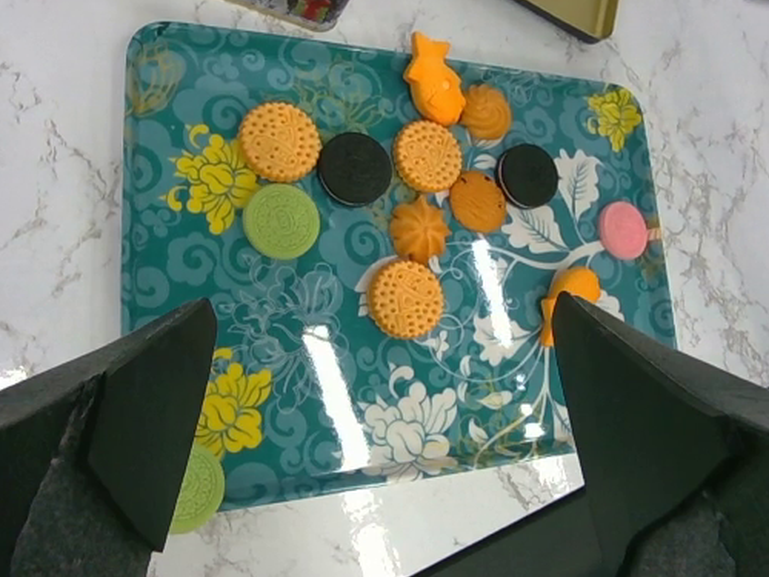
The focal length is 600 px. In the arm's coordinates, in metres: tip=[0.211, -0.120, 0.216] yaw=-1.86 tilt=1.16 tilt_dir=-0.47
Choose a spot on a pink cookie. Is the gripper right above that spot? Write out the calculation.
Pink cookie: pixel (622, 228)
Where the gripper would land: (244, 351)
Offset right in the picture ≈ 0.274 m
Offset up in the picture ≈ 0.094 m
Picture right, in the arm's axes = (cos(yaw), sin(yaw)) = (cos(-1.86), sin(-1.86)) = (-0.285, -0.958)
Picture up, in the arm's axes = (-sin(yaw), cos(yaw)) = (0.958, -0.285)
Move = offset right × picture right + offset up × picture up = 0.274 × (-0.285, -0.958) + 0.094 × (0.958, -0.285) = (0.012, -0.289) m
New position = tip + move = (0.211, -0.120) + (0.012, -0.289) = (0.223, -0.409) m
Length of the move = √(0.012² + (-0.289)²) = 0.289 m
Lined up (within 0.02 m)? 0.289 ≥ 0.02, so no
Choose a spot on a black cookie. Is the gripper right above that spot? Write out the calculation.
Black cookie: pixel (352, 166)
Where the gripper would land: (244, 351)
Offset right in the picture ≈ 0.057 m
Offset up in the picture ≈ 0.110 m
Picture right, in the arm's axes = (cos(yaw), sin(yaw)) = (cos(-1.86), sin(-1.86)) = (-0.285, -0.958)
Picture up, in the arm's axes = (-sin(yaw), cos(yaw)) = (0.958, -0.285)
Move = offset right × picture right + offset up × picture up = 0.057 × (-0.285, -0.958) + 0.110 × (0.958, -0.285) = (0.089, -0.086) m
New position = tip + move = (0.211, -0.120) + (0.089, -0.086) = (0.300, -0.206) m
Length of the move = √(0.089² + (-0.086)²) = 0.124 m
Lined up (within 0.02 m)? 0.124 ≥ 0.02, so no
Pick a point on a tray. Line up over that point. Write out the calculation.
Tray: pixel (322, 405)
Where the gripper would land: (244, 351)
Offset right in the picture ≈ 0.045 m
Offset up in the picture ≈ -0.029 m
Picture right, in the arm's axes = (cos(yaw), sin(yaw)) = (cos(-1.86), sin(-1.86)) = (-0.285, -0.958)
Picture up, in the arm's axes = (-sin(yaw), cos(yaw)) = (0.958, -0.285)
Move = offset right × picture right + offset up × picture up = 0.045 × (-0.285, -0.958) + (-0.029) × (0.958, -0.285) = (-0.041, -0.035) m
New position = tip + move = (0.211, -0.120) + (-0.041, -0.035) = (0.170, -0.155) m
Length of the move = √((-0.041)² + (-0.035)²) = 0.054 m
Lined up before the move (within 0.02 m)? 0.054 ≥ 0.02, so no
